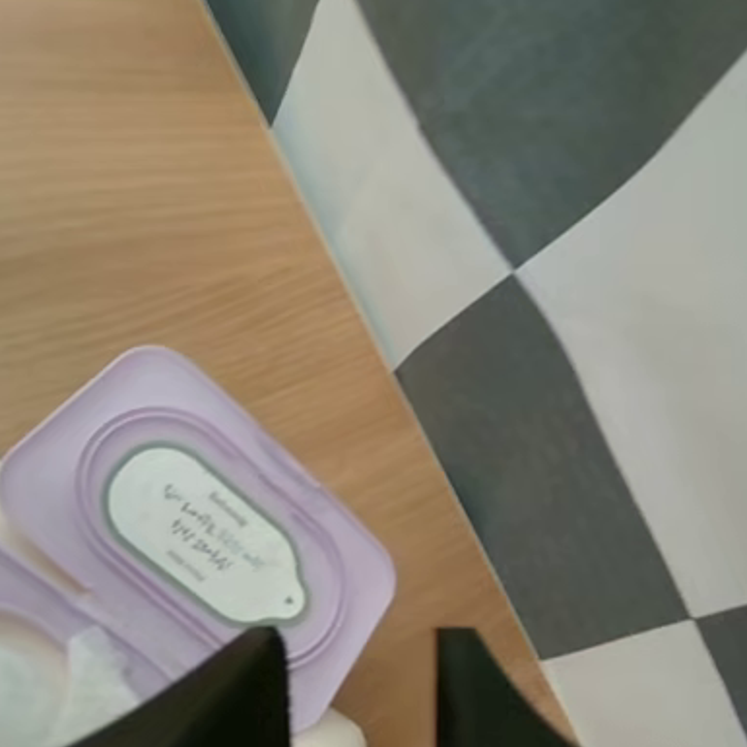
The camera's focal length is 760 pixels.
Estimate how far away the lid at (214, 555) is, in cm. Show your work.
Physical span ≈ 11.0 cm
Edge pixels: (61, 409), (343, 678)
Span in the image = √((343 - 61)² + (678 - 409)²) = 390 px
Distance = focal length · physical span / span in the image = 760 · 11.0 / 390 = 21.4 cm
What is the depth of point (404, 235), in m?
0.335
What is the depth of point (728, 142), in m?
0.224
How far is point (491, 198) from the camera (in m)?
0.300
